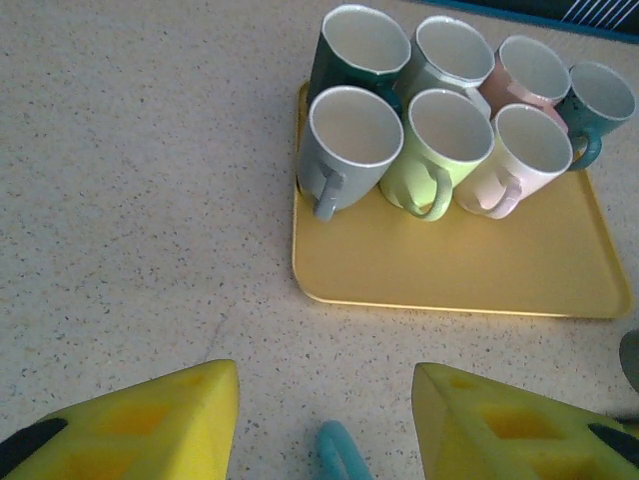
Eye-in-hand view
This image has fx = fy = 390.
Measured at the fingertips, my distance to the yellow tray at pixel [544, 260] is 419 mm.
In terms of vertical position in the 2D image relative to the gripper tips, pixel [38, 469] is further down.
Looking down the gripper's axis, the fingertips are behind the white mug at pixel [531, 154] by 311 mm.
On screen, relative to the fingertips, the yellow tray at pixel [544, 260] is higher.
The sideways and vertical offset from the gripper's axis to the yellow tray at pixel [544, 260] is 244 mm to the right and 143 mm down.
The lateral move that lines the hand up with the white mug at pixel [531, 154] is 201 mm to the right.
